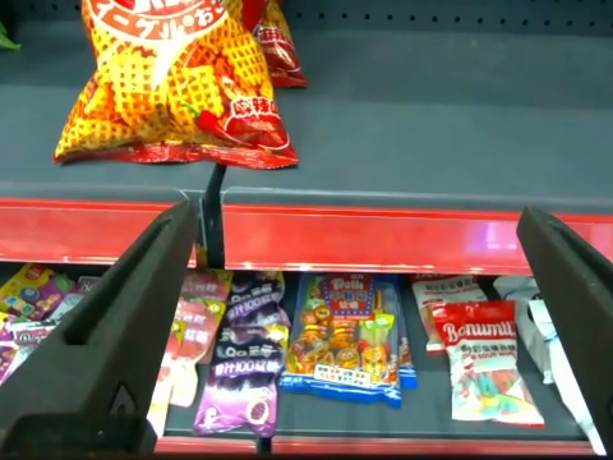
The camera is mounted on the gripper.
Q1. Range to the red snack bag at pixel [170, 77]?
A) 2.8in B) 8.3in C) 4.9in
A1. B) 8.3in

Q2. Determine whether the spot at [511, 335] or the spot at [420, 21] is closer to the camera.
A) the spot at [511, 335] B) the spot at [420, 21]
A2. B) the spot at [420, 21]

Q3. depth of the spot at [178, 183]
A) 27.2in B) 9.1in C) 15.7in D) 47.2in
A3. B) 9.1in

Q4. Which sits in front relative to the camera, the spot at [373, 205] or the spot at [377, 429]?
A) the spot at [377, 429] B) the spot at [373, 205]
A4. B) the spot at [373, 205]

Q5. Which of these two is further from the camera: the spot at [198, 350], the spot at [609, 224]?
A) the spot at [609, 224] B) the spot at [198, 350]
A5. B) the spot at [198, 350]

